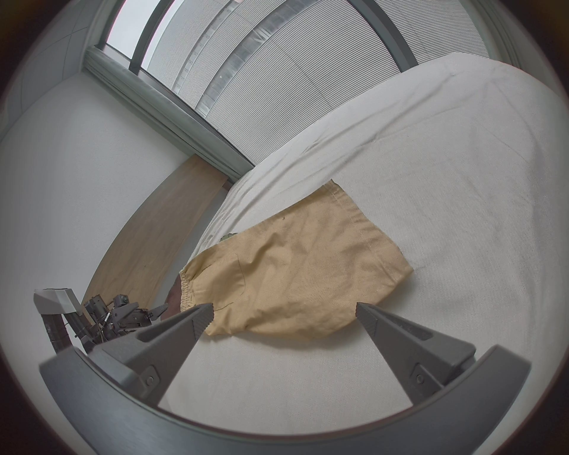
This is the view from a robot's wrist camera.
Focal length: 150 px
### If I'm looking through this camera, how far away is the point at (247, 125)? Roughly is fine.
1027 mm.

### What distance separates the point at (328, 339) from the camera? Roughly is fine.
147 mm.

### Next, the distance between the point at (161, 203) and the point at (247, 125). Roughly is fine.
852 mm.

### From this vantage point, how far off is the point at (239, 225)? Roughly is fine.
570 mm.

### By how much does the camera's distance to the point at (209, 160) exceed its distance to the point at (406, 175)? Roughly is fine.
1005 mm.

### What's the depth to the point at (169, 127)? Roughly is fine.
939 mm.

